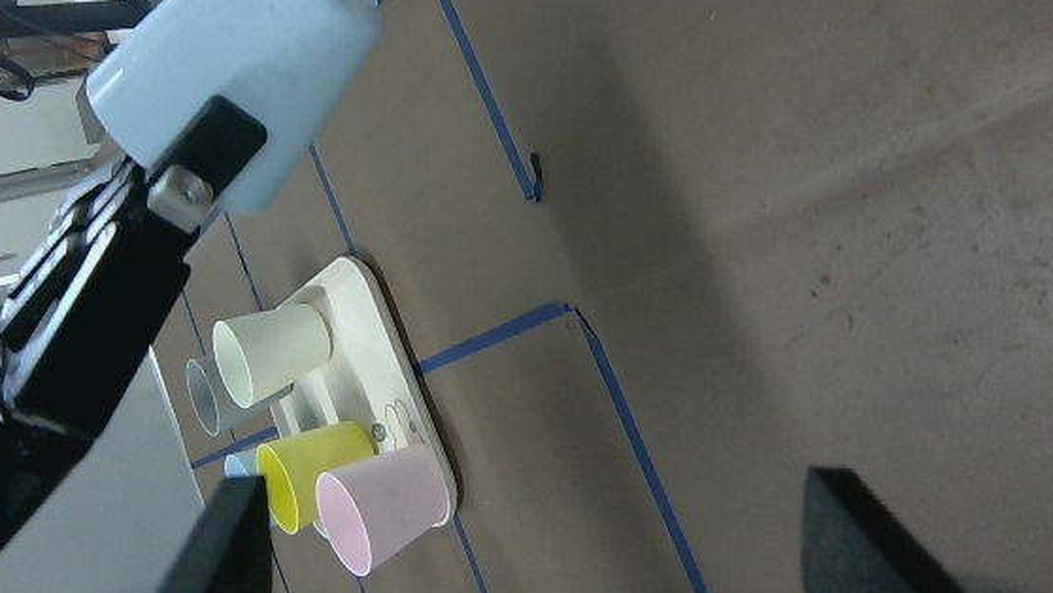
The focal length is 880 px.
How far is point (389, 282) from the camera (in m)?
0.68
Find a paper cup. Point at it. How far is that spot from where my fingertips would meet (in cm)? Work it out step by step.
Where the fingertips would meet: pixel (530, 489), depth ≈ 16.0 cm
Paper cup: pixel (380, 503), depth ≈ 62.2 cm
Forward = object depth − fingertip depth = 62.2 − 16.0 = 46.2 cm
Right of the fingertips ≈ -7.3 cm
Down from the fingertips ≈ 17.6 cm
Total distance = √(forward² + right² + down²) = √(46.2² + (-7.3)² + 17.6²) = 50.0 cm
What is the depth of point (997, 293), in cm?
32.1
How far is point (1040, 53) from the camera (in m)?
0.29
